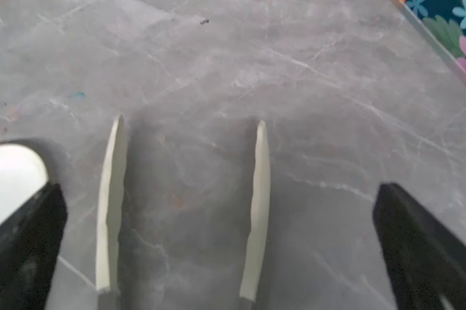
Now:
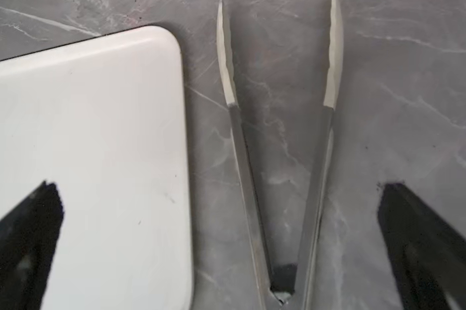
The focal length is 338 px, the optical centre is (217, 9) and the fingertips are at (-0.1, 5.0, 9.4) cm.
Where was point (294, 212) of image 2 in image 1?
out of view
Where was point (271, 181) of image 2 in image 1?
out of view
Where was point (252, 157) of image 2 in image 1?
out of view
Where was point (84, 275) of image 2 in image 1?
out of view
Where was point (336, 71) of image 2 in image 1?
[259, 237]
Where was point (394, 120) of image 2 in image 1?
out of view
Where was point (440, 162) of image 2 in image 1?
out of view
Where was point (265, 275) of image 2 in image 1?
out of view
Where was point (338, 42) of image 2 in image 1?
[264, 192]
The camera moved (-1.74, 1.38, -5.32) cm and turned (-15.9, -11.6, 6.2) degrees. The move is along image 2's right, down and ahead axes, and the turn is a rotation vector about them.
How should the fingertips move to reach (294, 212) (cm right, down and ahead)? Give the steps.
Match in image 1: out of view, so can't triangulate
Depth ≈ 23.0 cm
Right of the camera ≈ 5.2 cm
Down from the camera ≈ 13.0 cm
Offset = (right, down, depth) - fingertips = (5.2, 13.0, 23.0) - (-0.1, 5.0, 9.4) = (5.3, 8.0, 13.6) cm
Between the fingers? no
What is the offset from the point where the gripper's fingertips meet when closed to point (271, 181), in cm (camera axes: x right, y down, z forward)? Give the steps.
Match in image 1: out of view, so can't triangulate
Depth ≈ 24.2 cm
Right of the camera ≈ 3.9 cm
Down from the camera ≈ 11.6 cm
Offset = (right, down, depth) - fingertips = (3.9, 11.6, 24.2) - (-0.1, 5.0, 9.4) = (4.0, 6.6, 14.8) cm
Between the fingers? no
